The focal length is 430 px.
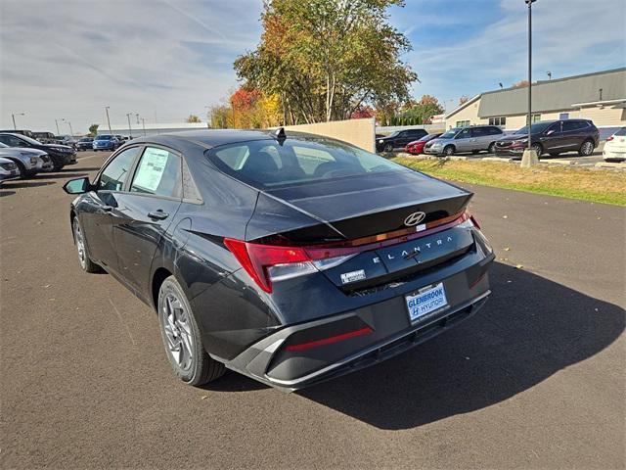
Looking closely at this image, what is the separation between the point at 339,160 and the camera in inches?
139

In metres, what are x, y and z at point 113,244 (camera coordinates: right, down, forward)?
(-1.79, 0.08, 3.91)

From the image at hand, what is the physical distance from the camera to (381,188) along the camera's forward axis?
2.79 m

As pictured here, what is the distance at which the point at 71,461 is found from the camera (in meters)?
2.31

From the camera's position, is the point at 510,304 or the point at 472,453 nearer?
the point at 472,453

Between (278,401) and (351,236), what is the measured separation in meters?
1.24

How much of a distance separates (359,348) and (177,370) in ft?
4.73

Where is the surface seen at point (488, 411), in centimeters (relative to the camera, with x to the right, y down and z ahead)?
(105, 105, 259)

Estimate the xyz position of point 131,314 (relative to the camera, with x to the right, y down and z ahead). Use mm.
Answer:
(-1718, 755, 4117)

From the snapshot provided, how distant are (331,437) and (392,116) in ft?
119

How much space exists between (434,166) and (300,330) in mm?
16918

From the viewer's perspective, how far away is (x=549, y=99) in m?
44.7

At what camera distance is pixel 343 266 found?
7.44 feet

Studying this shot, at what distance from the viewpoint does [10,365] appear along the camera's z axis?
331 centimetres

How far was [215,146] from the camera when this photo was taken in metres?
3.22

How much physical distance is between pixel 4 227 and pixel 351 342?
29.2 feet

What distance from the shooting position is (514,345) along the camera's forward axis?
3.32 metres

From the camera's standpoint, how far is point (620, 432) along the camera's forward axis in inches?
93.7

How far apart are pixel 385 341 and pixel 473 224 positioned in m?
1.20

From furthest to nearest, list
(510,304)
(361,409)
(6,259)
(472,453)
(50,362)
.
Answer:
(6,259) → (510,304) → (50,362) → (361,409) → (472,453)

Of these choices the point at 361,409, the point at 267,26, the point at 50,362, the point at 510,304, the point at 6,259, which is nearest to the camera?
the point at 361,409

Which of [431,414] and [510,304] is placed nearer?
[431,414]

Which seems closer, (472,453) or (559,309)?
(472,453)
